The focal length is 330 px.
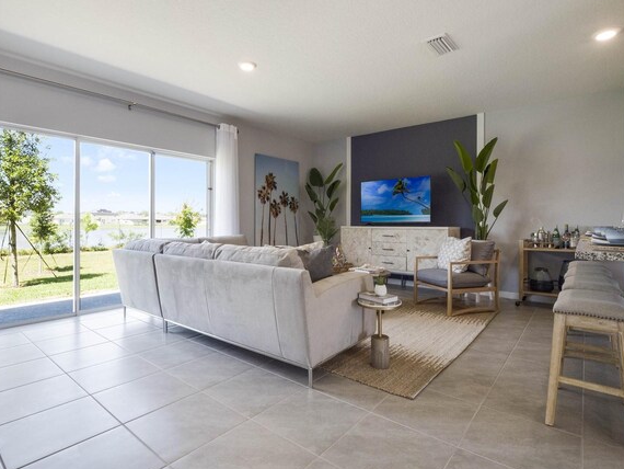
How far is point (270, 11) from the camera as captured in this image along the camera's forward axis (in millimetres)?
2363

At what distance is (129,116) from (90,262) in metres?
1.78

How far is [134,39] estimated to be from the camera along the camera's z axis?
2731 mm

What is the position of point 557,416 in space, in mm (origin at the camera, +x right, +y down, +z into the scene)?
(1289, 956, 1784)

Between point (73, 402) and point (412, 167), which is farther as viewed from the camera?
point (412, 167)

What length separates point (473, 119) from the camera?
4.76 metres

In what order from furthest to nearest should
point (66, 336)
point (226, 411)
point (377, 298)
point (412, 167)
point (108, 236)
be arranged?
point (412, 167)
point (108, 236)
point (66, 336)
point (377, 298)
point (226, 411)

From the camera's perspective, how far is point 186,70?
3.34 m

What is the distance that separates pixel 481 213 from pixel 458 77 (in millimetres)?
1736

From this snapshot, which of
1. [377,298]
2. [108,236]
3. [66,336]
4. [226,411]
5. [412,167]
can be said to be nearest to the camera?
[226,411]

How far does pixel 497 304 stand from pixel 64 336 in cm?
447

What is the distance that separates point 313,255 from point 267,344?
0.67 metres

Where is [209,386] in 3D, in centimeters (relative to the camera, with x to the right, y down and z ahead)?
(-65, 95, 208)

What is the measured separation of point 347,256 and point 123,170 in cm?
355

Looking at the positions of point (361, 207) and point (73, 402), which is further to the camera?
point (361, 207)

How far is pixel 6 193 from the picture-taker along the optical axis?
3.21m

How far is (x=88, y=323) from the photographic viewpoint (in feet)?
10.8

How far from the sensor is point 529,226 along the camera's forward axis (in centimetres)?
442

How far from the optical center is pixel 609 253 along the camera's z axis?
1.35 meters

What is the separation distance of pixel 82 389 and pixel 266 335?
115 cm

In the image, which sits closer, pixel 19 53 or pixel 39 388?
pixel 39 388

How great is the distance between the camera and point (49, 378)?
2144mm

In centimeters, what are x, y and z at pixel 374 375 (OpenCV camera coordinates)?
(42, 94, 224)
